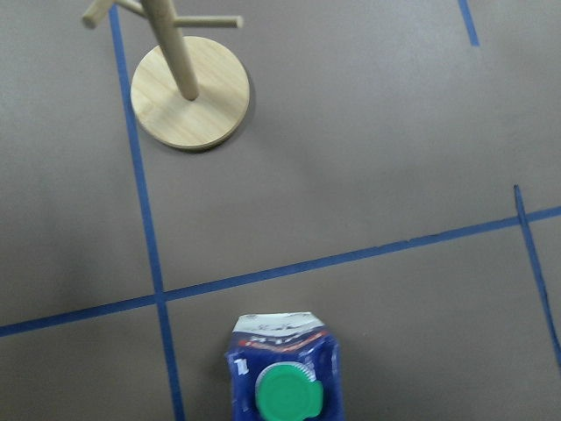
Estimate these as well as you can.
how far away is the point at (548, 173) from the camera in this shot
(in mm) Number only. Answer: 459
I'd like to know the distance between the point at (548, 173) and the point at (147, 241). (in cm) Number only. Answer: 44.8
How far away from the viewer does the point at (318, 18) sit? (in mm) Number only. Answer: 467
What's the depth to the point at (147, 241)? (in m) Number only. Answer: 0.423
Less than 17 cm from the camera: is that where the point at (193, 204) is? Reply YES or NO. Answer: NO
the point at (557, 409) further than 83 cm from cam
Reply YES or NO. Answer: NO
